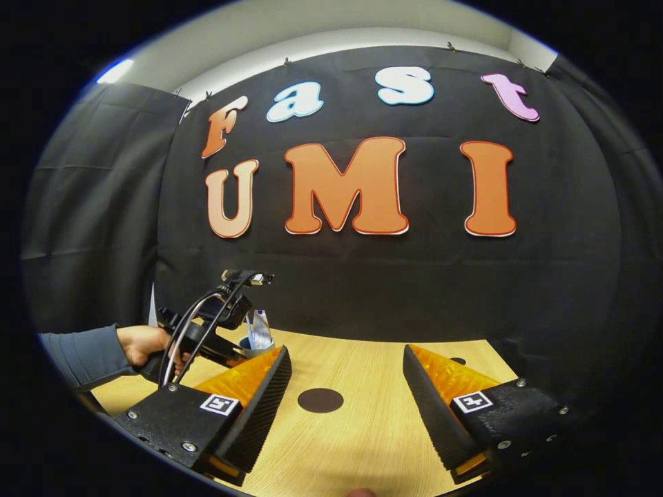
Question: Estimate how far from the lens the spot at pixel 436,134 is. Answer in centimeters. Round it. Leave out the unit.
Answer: 47

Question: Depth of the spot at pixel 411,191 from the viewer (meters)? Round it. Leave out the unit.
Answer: 0.52

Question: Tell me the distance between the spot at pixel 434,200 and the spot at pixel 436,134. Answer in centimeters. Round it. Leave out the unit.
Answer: 22

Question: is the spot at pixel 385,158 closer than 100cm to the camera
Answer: yes

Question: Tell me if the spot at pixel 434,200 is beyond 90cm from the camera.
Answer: no

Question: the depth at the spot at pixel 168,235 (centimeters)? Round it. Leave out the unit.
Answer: 80

